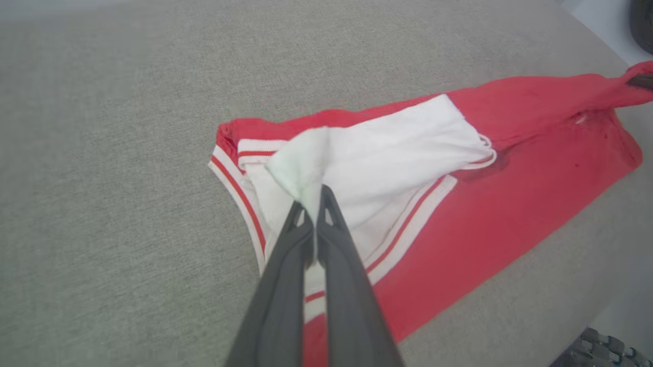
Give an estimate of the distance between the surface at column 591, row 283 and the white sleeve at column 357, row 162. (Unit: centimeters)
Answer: My estimate is 25.9 centimeters.
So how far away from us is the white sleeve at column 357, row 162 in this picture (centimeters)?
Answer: The white sleeve at column 357, row 162 sits about 18.3 centimeters away.
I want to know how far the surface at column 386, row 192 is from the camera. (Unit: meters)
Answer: Close to 0.184 meters.
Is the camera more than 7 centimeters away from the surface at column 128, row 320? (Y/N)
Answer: Y
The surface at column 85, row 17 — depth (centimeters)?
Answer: 25.3 centimeters from the camera.
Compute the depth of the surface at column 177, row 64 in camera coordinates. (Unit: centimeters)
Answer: I'd say 23.1 centimeters.
